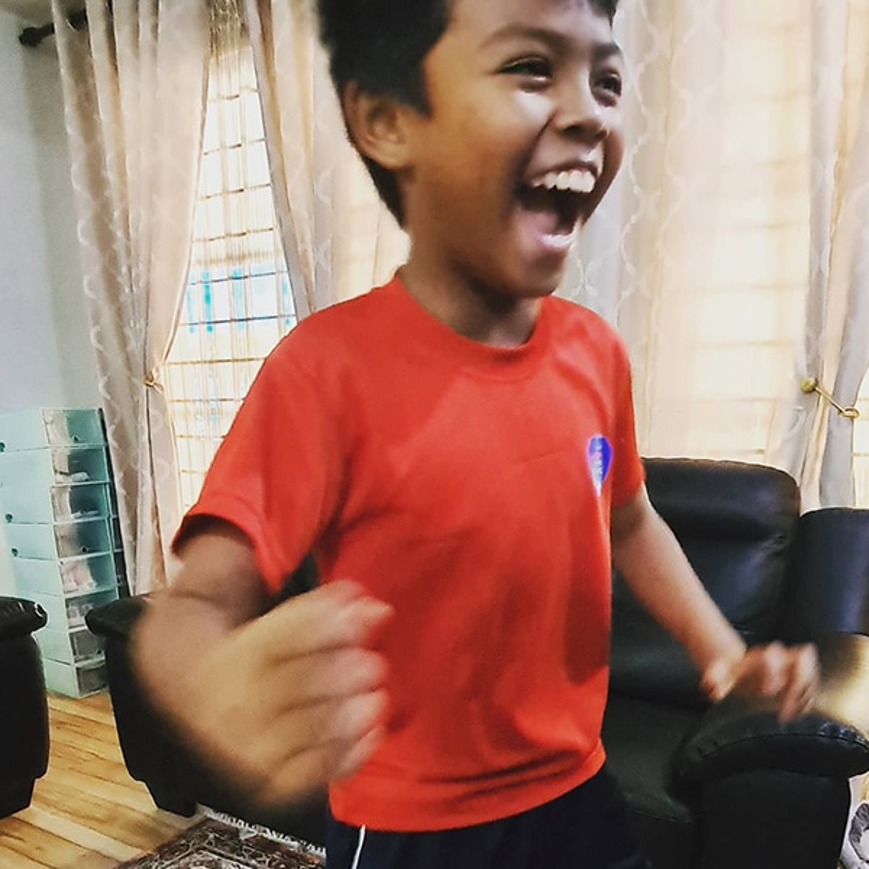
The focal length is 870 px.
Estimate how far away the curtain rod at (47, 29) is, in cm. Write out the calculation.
Opposite edges: (18, 42), (87, 15)
Actual span ≈ 23.7 cm
Span in the image = sqrt((87 - 18)^2 + (42 - 15)^2) = 74 px
Depth = focal length * actual span / span in the image = 870 * 23.7 / 74 = 278.6 cm
